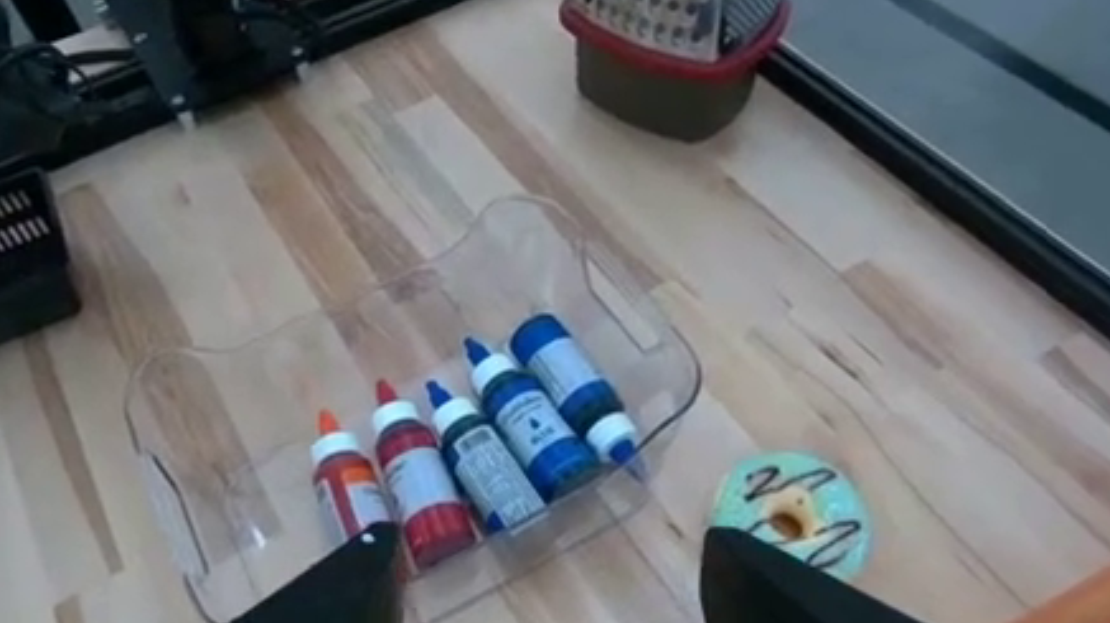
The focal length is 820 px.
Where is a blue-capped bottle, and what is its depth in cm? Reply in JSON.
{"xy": [547, 352], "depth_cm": 49.3}
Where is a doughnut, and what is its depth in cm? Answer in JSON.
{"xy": [786, 499], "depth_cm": 43.8}
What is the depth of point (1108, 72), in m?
2.14
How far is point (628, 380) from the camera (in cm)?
48.6
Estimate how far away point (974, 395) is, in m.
0.50
